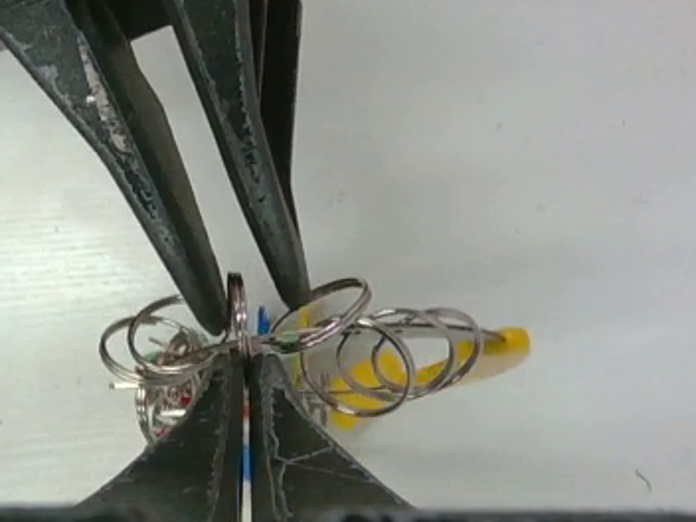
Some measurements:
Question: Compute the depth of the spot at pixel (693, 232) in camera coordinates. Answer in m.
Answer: 0.365 metres from the camera.

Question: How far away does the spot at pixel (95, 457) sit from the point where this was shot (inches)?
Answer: That's 12.5 inches.

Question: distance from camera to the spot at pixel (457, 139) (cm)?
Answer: 36.5 centimetres or so.

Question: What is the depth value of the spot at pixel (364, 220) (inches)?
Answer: I'd estimate 13.8 inches.

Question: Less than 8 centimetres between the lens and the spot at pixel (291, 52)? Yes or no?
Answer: No.

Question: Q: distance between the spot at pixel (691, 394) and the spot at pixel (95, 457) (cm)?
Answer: That's roughly 25.7 centimetres.

